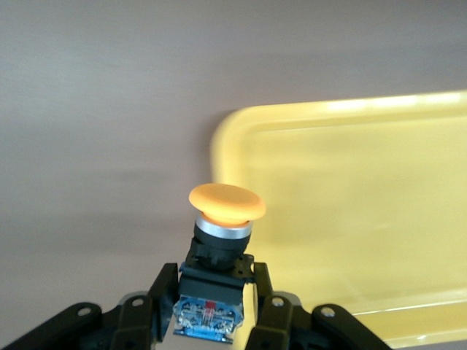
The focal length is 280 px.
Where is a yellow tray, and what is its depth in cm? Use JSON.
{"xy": [360, 179], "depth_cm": 28.0}
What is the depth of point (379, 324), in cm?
31.2
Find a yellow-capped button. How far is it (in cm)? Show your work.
Position in the image: (226, 204)
Edge pixels: (192, 204), (264, 204)
Apparent size = 264 - 192 = 72 px
Actual size ~ 3.7 cm
Depth = focal length * actual size / apparent size = 280 * 3.7 / 72 = 14.4 cm
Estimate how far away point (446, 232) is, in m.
0.30
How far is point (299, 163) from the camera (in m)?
0.27
